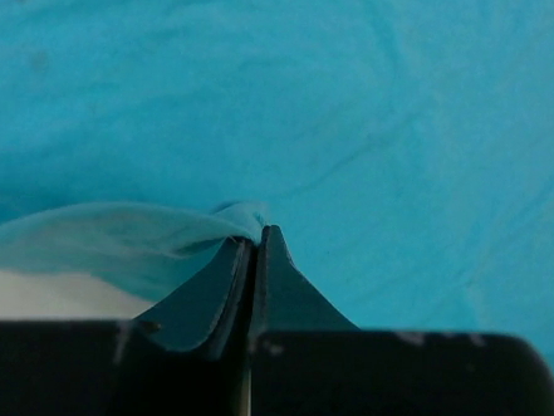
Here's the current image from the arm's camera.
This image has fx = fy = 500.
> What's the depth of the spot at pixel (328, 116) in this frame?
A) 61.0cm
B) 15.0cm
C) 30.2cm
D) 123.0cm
C
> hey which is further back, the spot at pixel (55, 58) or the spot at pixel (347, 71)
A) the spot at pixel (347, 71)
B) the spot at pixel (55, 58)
A
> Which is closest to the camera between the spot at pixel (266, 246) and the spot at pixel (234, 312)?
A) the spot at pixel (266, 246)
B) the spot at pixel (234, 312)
B
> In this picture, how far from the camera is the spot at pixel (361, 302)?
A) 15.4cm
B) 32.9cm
B
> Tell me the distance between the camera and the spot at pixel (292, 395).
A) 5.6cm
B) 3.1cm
B
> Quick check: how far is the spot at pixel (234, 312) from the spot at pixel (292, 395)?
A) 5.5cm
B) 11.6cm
A
